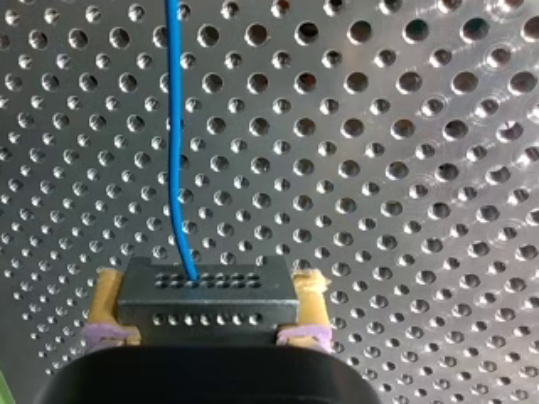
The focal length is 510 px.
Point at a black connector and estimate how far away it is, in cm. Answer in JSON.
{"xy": [214, 305], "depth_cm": 11.5}
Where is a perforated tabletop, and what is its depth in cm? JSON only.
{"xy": [391, 169], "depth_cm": 22.7}
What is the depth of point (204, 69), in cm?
21.9
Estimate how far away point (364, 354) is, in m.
0.295
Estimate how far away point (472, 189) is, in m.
0.222
